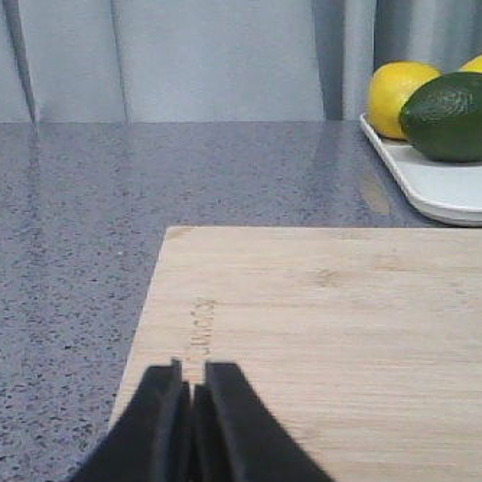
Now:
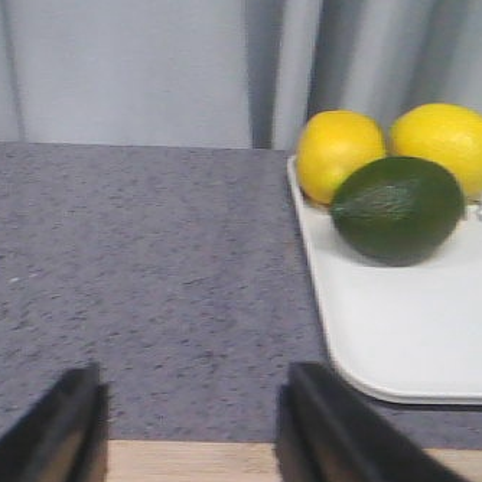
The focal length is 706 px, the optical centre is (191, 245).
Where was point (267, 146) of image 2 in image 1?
[340, 118]
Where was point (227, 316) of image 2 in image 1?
[315, 193]
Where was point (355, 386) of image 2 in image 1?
[436, 214]
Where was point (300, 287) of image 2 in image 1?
[379, 179]
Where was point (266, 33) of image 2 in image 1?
[334, 15]
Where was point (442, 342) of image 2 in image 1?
out of view
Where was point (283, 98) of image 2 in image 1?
[352, 72]
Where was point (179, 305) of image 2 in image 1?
[272, 189]
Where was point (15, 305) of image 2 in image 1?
[132, 191]
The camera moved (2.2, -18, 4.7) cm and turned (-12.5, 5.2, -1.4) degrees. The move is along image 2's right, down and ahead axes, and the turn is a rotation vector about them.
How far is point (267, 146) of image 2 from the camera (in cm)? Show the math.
In image 1: (340, 118)
Lens distortion: small
Without the rotation = (340, 118) rotated by (12.5, -5.2, 1.4) degrees = (287, -44)
Shift in y = -44 − 146 = -190 px
Pixels from centre = -44 − 245 = -289 px
Depth = (focal length × move down − pixels from centre × move ahead) / shift = (706 × (-18) − (-289) × 4.7) / (-190) = (-12708 − (-1358.3)) / (-190) = -11349.7 / (-190) = 59.7 cm
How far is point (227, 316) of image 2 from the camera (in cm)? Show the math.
In image 1: (315, 193)
Lens distortion: small
Without the rotation = (315, 193) rotated by (12.5, -5.2, 1.4) degrees = (256, 37)
Shift in y = 37 − 316 = -279 px
Pixels from centre = 37 − 245 = -208 px
Depth = (focal length × move down − pixels from centre × move ahead) / shift = (706 × (-18) − (-208) × 4.7) / (-279) = (-12708 − (-977.6)) / (-279) = -11730.4 / (-279) = 42.0 cm
